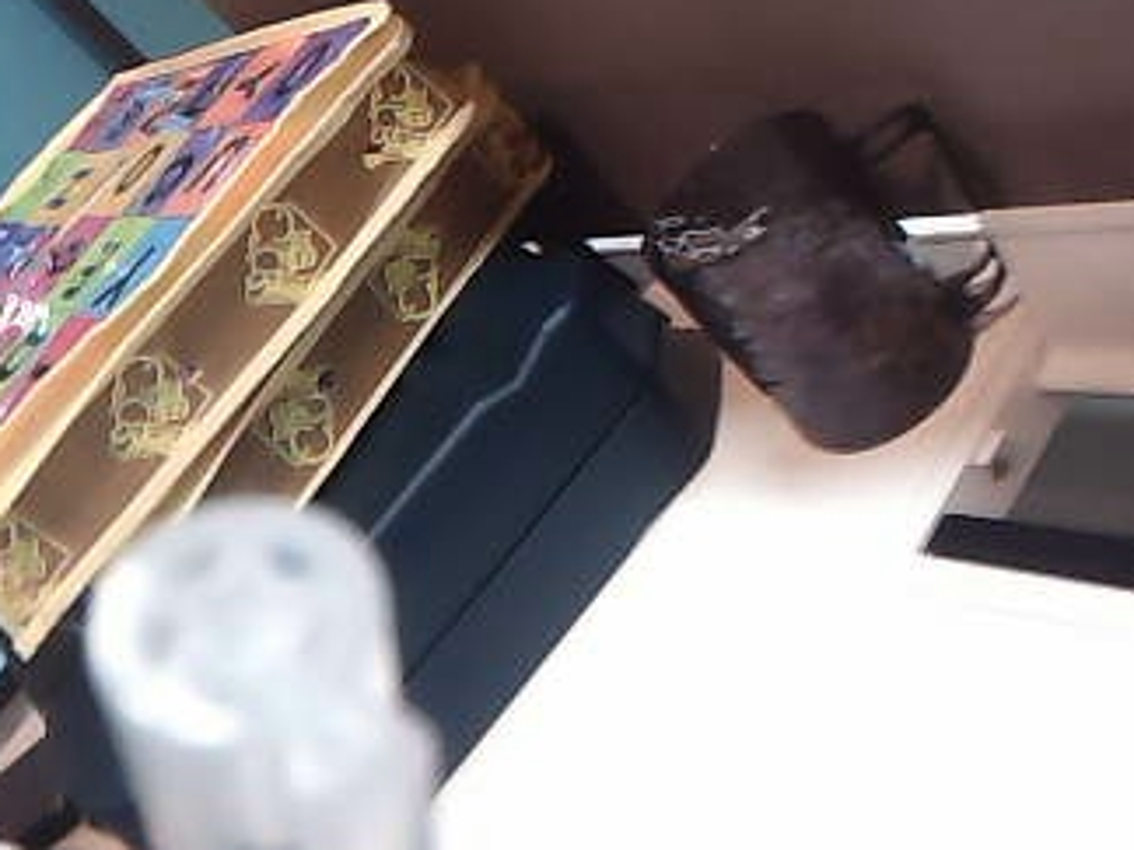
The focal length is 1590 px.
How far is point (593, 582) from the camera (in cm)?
60.0
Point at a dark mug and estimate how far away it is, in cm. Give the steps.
Pixel: (778, 243)
Edge pixels: (738, 131), (953, 385)
Apparent size = √((953 − 738)² + (385 − 131)²) = 333 px
Physical size ≈ 11.6 cm
Depth = focal length × physical size ÷ apparent size = 1590 × 11.6 ÷ 333 = 55.4 cm
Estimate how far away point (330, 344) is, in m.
0.616
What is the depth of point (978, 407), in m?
0.538
